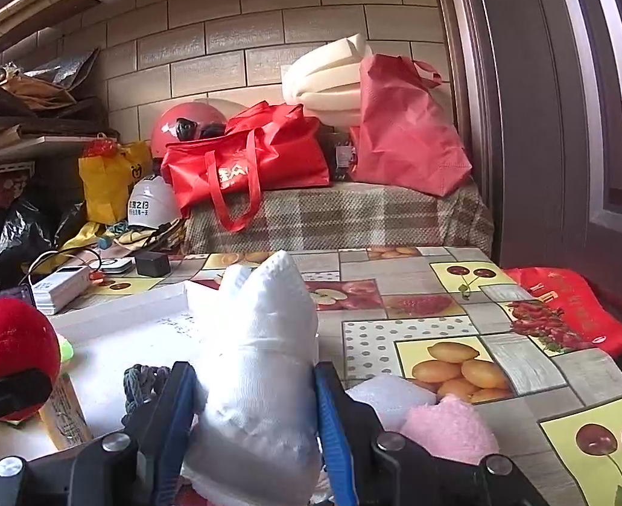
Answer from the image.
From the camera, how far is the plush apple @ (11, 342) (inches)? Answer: Maybe 5 inches.
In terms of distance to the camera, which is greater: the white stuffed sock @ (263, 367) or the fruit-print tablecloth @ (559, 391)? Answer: My answer is the fruit-print tablecloth.
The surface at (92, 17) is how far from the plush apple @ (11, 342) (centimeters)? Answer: 158 centimeters
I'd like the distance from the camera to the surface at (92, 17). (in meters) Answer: 1.10 meters from the camera.
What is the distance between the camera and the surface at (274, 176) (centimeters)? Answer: I'd say 85 centimeters.
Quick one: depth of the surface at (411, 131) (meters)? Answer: The surface at (411, 131) sits about 0.78 meters away.
